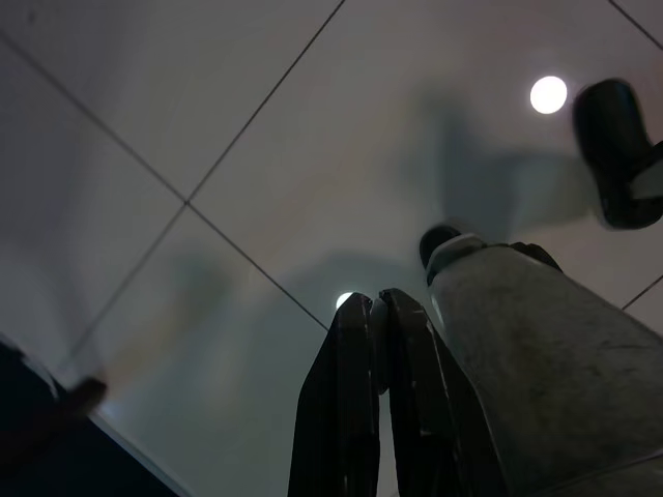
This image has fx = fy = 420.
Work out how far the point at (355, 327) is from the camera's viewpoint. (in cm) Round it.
9
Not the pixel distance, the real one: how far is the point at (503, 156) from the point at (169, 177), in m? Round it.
0.48
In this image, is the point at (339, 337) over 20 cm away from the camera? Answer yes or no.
No
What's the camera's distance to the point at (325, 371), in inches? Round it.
3
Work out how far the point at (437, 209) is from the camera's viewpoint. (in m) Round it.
0.58
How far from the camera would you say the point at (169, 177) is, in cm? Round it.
63
